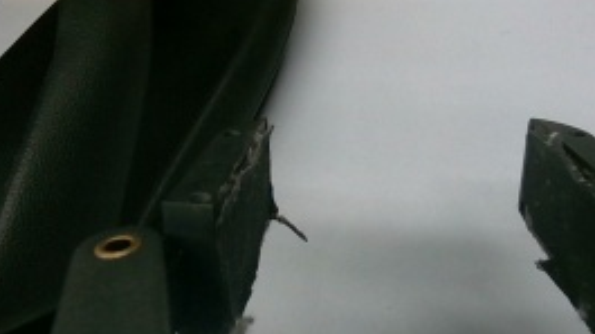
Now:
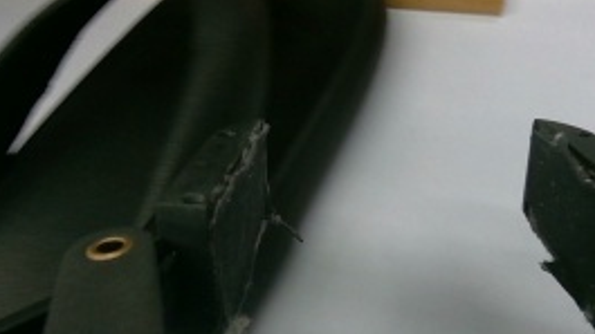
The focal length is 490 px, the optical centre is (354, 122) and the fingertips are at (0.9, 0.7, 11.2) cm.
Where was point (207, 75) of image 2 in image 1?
[72, 72]
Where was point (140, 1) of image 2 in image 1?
[37, 3]
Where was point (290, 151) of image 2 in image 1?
[188, 139]
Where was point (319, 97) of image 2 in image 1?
[221, 83]
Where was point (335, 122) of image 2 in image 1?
[241, 107]
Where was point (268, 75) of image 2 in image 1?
[150, 65]
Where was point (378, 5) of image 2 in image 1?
out of view
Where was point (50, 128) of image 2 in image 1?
out of view
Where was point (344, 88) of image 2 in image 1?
[248, 71]
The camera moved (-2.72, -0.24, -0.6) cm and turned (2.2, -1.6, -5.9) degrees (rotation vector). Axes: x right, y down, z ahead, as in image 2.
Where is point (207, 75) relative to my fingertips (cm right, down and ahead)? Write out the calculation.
Same point in image 1: (72, 72)
Lens distortion: small
Without the rotation = (72, 72) rotated by (-2.2, 1.6, 5.9) degrees = (97, 64)
Disparity in x = 97 - 207 = -110 px
Pixels from centre = 97 - 354 = -257 px
Depth = (focal length · move right - pixels from centre · move ahead) / disparity = (490 · (-2.72) - (-257) · (-0.6)) / (-110) = (-1332.8 - 154.2) / (-110) = -1487 / (-110) = 13.5 cm
Right of the camera = (x - centre x) · depth / focal length = (207 - 354) · 13.5 / 490 = -4.0 cm
Down from the camera = (y - centre y) · depth / focal length = (75 - 122) · 13.5 / 490 = -1.3 cm
Offset = (right, down, depth) - fingertips = (-4.0, -1.3, 13.5) - (0.9, 0.7, 11.2) = (-4.9, -2.0, 2.3) cm
Would the fingertips close on that exact spot? no
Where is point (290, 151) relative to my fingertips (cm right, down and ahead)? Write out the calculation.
Same point in image 1: (188, 139)
Lens distortion: small
Without the rotation = (188, 139) rotated by (-2.2, 1.6, 5.9) degrees = (201, 141)
Disparity in x = 201 - 290 = -89 px
Pixels from centre = 201 - 354 = -153 px
Depth = (focal length · move right - pixels from centre · move ahead) / disparity = (490 · (-2.72) - (-153) · (-0.6)) / (-89) = (-1332.8 - 91.8) / (-89) = -1424.6 / (-89) = 16.0 cm
Right of the camera = (x - centre x) · depth / focal length = (290 - 354) · 16.0 / 490 = -2.1 cm
Down from the camera = (y - centre y) · depth / focal length = (151 - 122) · 16.0 / 490 = 0.9 cm
Offset = (right, down, depth) - fingertips = (-2.1, 0.9, 16.0) - (0.9, 0.7, 11.2) = (-3.0, 0.2, 4.8) cm
Would the fingertips close on that exact spot? no
